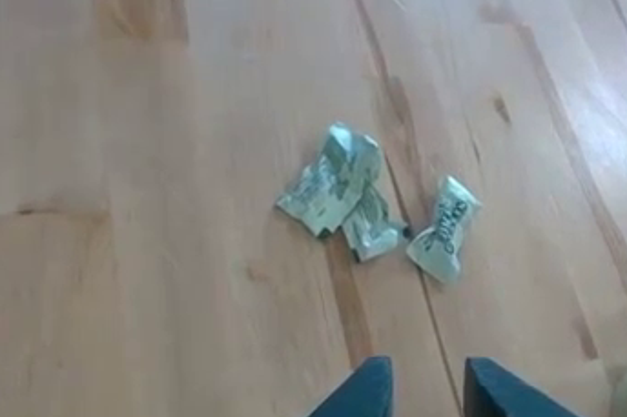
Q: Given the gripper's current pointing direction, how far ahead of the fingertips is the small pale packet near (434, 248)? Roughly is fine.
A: 17 cm
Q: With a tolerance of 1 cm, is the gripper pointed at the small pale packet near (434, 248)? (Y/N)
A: N
